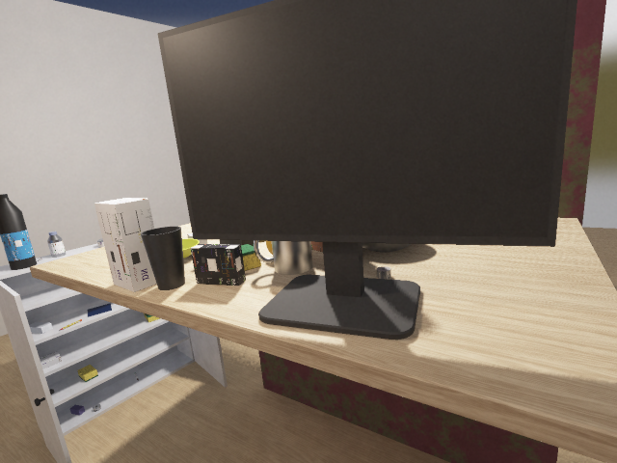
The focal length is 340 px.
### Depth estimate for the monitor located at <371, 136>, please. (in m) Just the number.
0.433

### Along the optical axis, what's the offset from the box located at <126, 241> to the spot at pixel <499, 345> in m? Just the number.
-0.238

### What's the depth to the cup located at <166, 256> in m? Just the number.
0.612

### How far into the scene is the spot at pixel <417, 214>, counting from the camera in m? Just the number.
0.437

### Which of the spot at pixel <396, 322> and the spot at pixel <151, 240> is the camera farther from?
spot at pixel <151, 240>

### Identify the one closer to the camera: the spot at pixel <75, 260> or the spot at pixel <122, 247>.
spot at pixel <122, 247>

